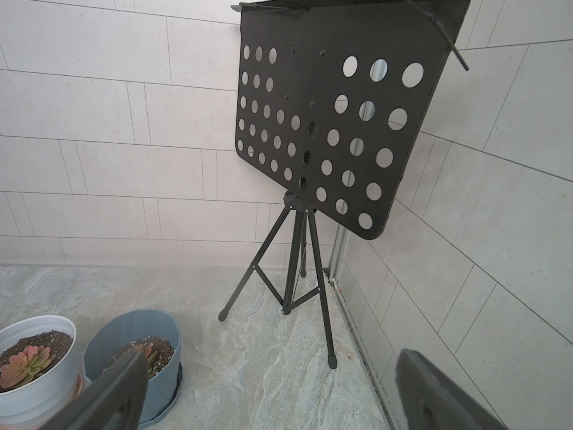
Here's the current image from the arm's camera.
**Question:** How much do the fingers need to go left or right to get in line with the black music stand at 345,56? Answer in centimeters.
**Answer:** I'd say 9.6 cm to the right.

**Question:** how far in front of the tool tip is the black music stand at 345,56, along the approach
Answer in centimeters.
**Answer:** Something like 33.8 cm.

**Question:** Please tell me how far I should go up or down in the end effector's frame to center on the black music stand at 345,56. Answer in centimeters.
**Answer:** Move the gripper 10.6 cm up.

